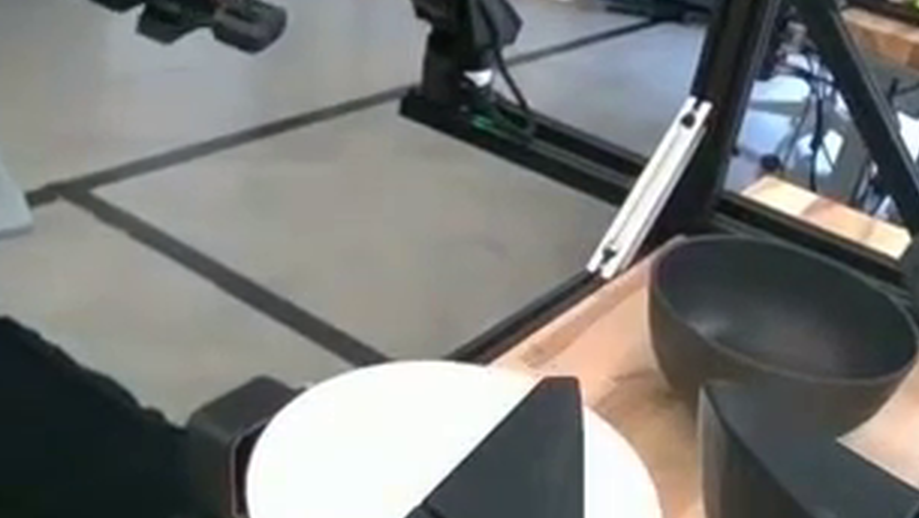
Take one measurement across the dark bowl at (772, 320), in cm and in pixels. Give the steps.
Real size ≈ 14.3 cm
Edge pixels: (653, 304), (914, 363)
Size in the image = √((914 − 653)² + (363 − 304)²) = 268 px
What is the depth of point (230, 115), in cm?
288.0
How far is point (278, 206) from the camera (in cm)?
246.3
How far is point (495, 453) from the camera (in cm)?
8.4
